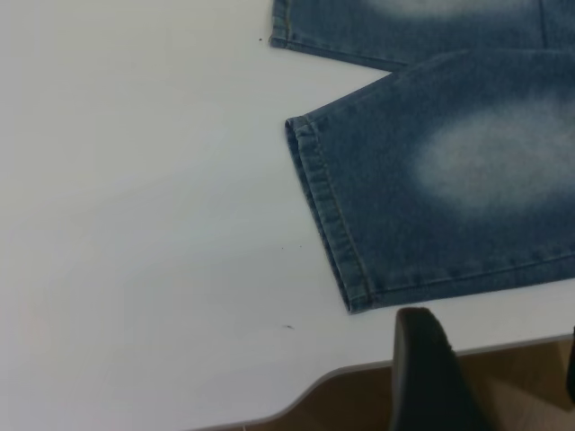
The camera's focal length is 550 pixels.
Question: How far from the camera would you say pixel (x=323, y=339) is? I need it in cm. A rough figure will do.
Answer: Close to 40 centimetres.

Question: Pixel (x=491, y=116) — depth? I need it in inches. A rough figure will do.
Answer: The camera is 19 inches from pixel (x=491, y=116).

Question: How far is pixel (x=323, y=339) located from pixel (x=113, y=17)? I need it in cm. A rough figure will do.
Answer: Around 42 centimetres, point to point.

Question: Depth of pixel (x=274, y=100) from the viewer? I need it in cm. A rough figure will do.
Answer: Its depth is about 52 centimetres.

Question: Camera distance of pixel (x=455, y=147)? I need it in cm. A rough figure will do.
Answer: That's 47 centimetres.

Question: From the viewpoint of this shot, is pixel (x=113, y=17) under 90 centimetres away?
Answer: Yes

